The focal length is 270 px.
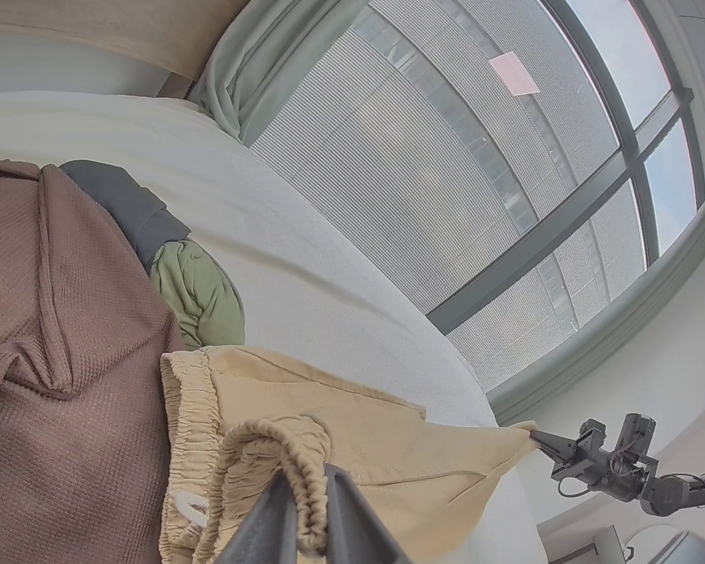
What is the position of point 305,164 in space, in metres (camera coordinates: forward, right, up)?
(1.138, -0.188, 0.511)

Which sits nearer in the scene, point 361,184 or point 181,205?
point 181,205

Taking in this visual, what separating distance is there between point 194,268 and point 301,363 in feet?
0.488

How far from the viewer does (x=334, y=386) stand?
32.3 centimetres

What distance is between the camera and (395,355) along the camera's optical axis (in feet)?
1.981

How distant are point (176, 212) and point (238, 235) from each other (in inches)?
4.23

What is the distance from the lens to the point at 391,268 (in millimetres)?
1419

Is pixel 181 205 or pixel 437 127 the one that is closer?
pixel 181 205

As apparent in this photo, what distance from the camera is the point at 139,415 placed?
4.54 inches

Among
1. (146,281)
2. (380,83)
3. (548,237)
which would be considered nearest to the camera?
(146,281)

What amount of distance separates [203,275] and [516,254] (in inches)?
61.11

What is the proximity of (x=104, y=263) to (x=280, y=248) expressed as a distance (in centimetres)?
36.2

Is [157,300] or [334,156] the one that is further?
[334,156]

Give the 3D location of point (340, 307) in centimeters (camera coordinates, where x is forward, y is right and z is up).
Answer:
(53.2, -2.2, -4.9)

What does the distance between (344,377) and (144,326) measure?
0.279m

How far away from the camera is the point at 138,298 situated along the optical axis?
15.8 cm

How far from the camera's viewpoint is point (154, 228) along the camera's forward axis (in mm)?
203

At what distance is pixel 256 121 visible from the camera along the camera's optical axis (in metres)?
0.937

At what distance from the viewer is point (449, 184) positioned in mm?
1269

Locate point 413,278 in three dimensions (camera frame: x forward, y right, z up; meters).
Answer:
(1.466, 0.328, 0.022)

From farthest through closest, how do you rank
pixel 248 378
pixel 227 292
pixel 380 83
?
1. pixel 380 83
2. pixel 227 292
3. pixel 248 378

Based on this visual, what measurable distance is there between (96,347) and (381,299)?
2.488 feet

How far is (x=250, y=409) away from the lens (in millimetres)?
170
